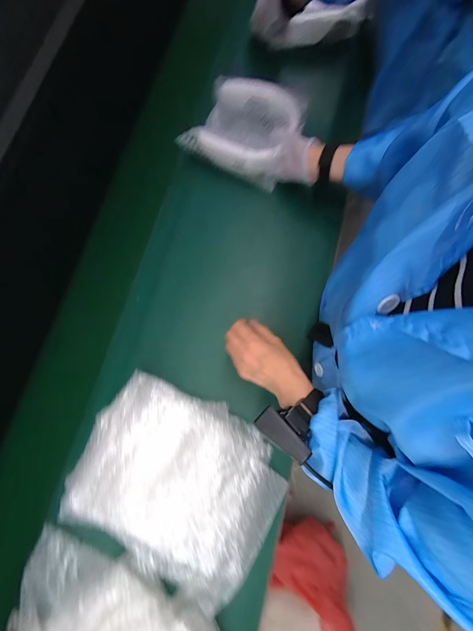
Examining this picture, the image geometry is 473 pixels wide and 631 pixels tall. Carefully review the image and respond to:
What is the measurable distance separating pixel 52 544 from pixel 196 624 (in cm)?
26.4

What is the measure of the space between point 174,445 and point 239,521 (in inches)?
6.35

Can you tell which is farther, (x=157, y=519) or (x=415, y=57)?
(x=415, y=57)

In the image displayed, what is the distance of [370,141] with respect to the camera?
15.97 inches

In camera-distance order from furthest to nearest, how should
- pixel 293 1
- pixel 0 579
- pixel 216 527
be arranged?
pixel 0 579
pixel 293 1
pixel 216 527

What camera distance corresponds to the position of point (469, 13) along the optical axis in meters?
0.480

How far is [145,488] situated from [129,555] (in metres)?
0.114

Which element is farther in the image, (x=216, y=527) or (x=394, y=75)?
(x=394, y=75)

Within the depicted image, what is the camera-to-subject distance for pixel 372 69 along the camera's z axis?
0.606 meters

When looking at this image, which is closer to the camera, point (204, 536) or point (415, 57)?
point (204, 536)

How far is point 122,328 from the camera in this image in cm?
49.4

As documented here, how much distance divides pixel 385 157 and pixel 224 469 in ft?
1.766

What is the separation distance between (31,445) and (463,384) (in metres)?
1.105

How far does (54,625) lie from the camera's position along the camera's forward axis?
388mm

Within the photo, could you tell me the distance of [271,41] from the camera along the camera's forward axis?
0.625 metres

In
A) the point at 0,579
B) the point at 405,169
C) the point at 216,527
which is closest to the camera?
the point at 405,169

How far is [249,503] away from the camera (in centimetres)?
41.8

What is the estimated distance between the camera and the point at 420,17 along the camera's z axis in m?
0.496

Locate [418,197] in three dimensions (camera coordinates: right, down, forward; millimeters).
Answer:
(167, -107, 234)

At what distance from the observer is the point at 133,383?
425mm

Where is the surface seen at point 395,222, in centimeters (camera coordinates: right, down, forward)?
(15.8, -9.2, 25.4)

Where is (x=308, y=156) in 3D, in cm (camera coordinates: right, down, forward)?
(13.2, -28.9, 46.6)

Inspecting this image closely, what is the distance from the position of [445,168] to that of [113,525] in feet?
2.016
